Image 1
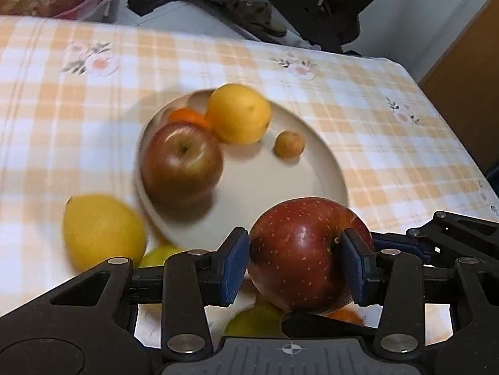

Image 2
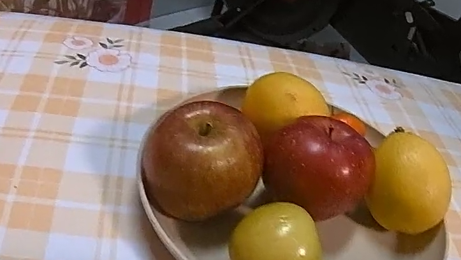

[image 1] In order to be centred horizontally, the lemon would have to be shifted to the right.
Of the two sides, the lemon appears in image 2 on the right.
